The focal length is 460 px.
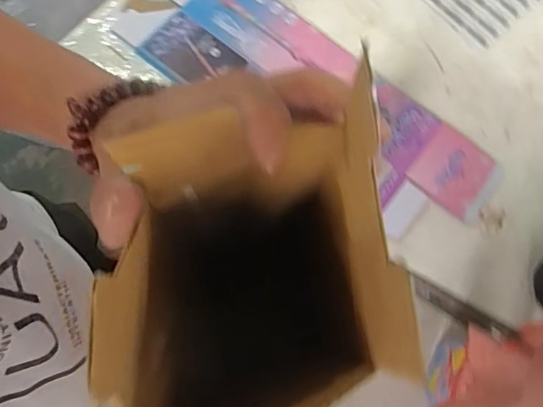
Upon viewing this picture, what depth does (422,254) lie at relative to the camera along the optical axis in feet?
2.00

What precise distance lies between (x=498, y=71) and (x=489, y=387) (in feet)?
1.68

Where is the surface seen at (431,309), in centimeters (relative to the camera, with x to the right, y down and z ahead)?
(21.3, 14.0, 59.5)

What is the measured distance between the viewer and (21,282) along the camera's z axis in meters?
0.32

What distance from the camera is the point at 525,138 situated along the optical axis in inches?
26.28

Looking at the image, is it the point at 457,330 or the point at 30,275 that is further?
the point at 457,330

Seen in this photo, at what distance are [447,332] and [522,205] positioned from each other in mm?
218

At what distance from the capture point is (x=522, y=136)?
0.67 m

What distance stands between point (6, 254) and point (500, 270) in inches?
22.08

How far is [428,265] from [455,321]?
81 millimetres

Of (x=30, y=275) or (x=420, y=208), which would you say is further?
(x=420, y=208)

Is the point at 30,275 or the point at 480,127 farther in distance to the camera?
the point at 480,127

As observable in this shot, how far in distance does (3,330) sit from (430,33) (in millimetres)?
694

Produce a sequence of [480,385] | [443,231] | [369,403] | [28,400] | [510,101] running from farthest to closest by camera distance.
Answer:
1. [510,101]
2. [443,231]
3. [369,403]
4. [480,385]
5. [28,400]

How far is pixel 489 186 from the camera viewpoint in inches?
25.38

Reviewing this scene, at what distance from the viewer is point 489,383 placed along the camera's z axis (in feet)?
1.35

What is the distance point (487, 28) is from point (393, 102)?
0.793ft

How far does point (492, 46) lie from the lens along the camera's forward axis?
0.72 meters

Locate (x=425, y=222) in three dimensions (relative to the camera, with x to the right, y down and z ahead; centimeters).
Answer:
(21.5, 2.6, 62.3)

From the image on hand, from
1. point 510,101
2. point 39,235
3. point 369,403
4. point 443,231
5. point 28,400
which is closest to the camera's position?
point 28,400

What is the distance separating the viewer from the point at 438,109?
26.89 inches

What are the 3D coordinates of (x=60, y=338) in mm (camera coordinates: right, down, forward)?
(-145, 94, 341)

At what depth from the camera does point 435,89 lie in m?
0.69
